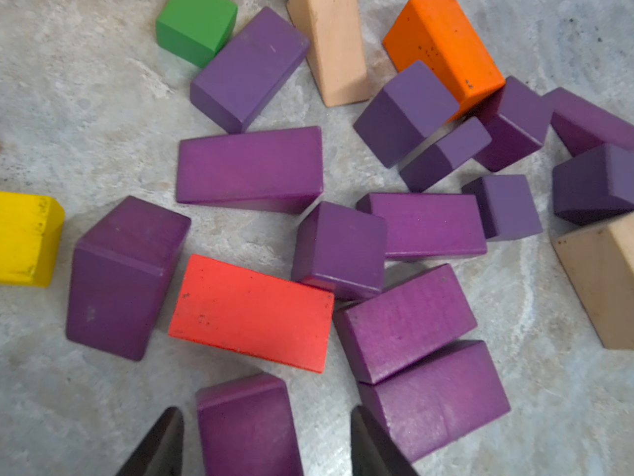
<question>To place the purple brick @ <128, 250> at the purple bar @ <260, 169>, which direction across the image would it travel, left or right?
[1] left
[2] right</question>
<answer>[2]</answer>
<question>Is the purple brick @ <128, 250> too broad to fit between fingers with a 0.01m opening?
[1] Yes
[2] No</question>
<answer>[1]</answer>
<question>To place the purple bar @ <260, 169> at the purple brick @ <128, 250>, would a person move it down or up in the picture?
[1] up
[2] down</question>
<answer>[2]</answer>
